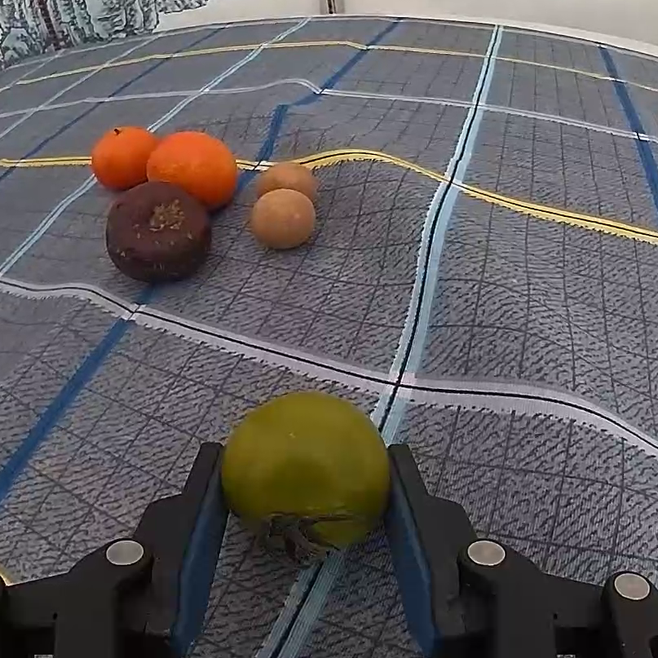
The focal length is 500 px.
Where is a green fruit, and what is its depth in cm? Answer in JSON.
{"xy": [305, 468], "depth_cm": 10.0}
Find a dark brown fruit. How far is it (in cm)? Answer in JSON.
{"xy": [158, 231], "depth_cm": 18.5}
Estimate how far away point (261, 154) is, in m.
0.26
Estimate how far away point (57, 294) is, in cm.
20.2
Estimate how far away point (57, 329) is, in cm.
18.6
